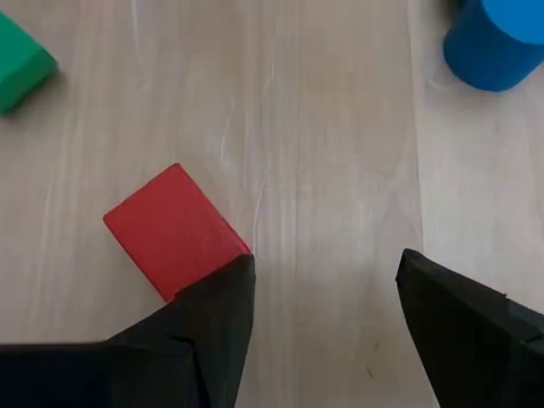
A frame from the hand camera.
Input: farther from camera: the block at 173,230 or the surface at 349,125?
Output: the surface at 349,125
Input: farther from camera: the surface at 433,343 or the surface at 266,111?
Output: the surface at 266,111
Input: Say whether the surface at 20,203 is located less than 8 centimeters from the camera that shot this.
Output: no
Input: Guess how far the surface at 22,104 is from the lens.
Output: ~15.1 centimeters
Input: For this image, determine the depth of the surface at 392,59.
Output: ~15.3 centimeters
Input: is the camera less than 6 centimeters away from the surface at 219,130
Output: no
